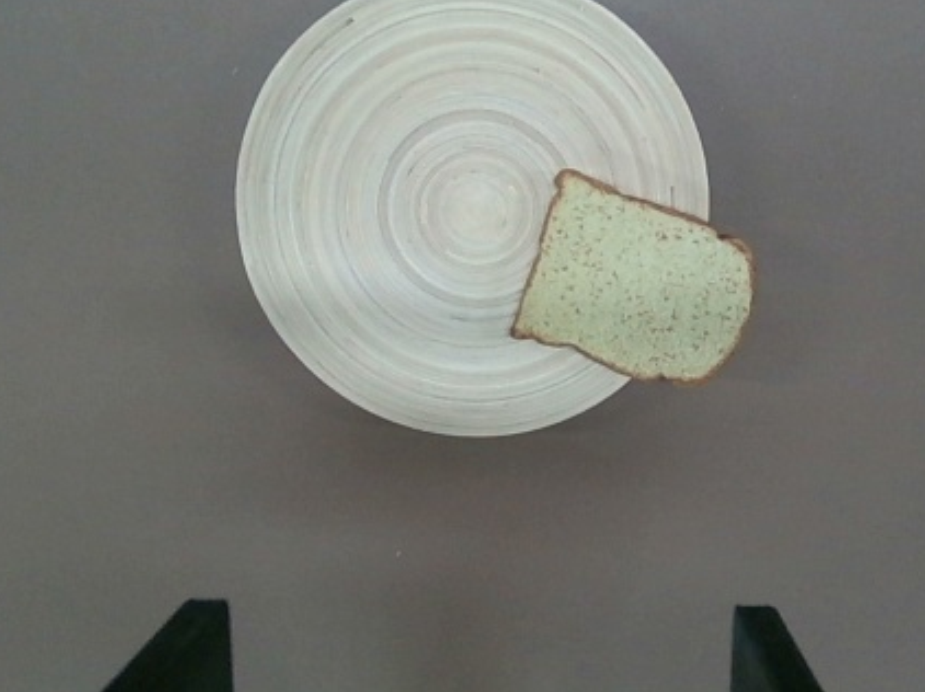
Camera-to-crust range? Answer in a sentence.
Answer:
Seen from the camera, the crust lies at a depth of 55.7 centimetres.
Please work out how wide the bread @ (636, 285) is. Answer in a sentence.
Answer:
The true width of the bread @ (636, 285) is 13.8 centimetres.
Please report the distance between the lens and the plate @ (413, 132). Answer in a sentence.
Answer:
Looking through the camera, the plate @ (413, 132) is about 55.8 centimetres away.
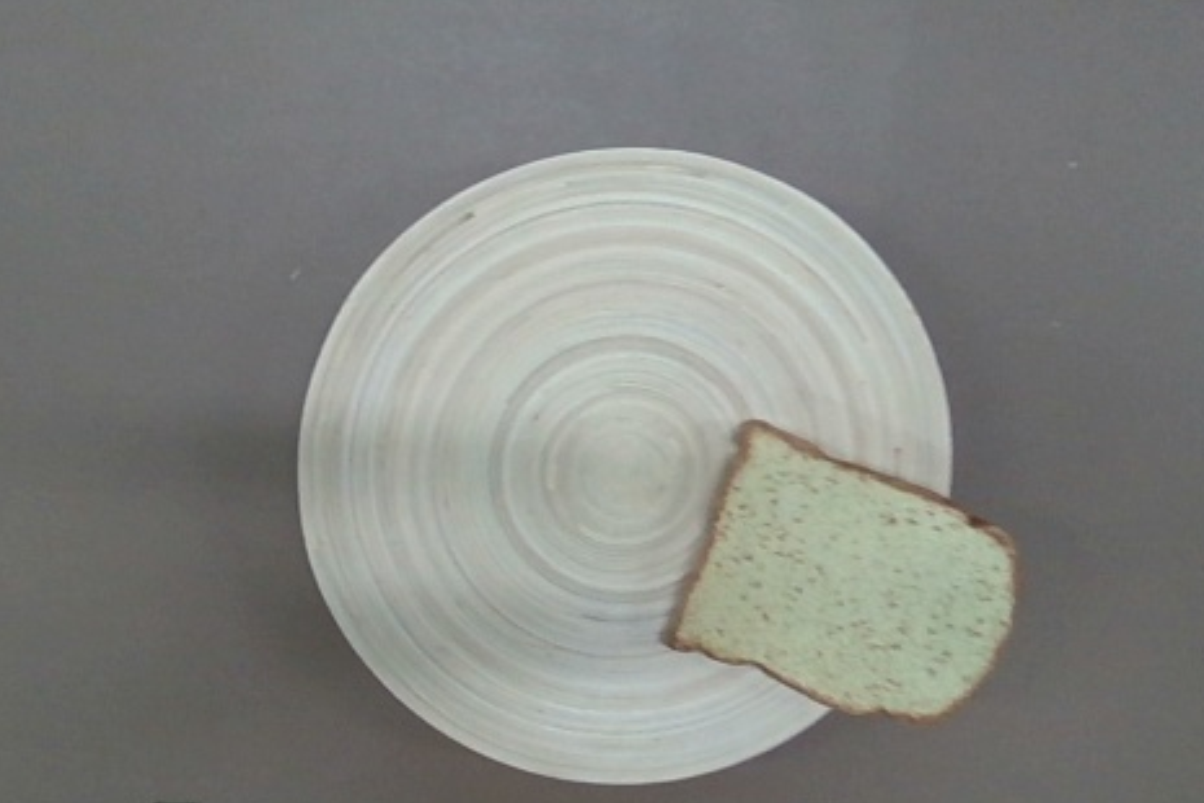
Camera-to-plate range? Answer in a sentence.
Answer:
Seen from the camera, the plate lies at a depth of 47.8 centimetres.
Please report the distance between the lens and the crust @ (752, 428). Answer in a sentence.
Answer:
Looking through the camera, the crust @ (752, 428) is about 47.4 centimetres away.
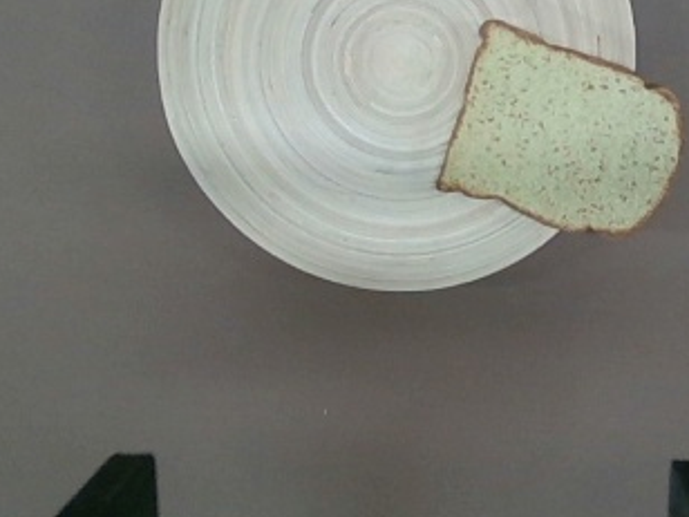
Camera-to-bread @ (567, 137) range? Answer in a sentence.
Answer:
Seen from the camera, the bread @ (567, 137) lies at a depth of 55.1 centimetres.
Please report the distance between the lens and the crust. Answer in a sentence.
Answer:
Looking through the camera, the crust is about 54.8 centimetres away.
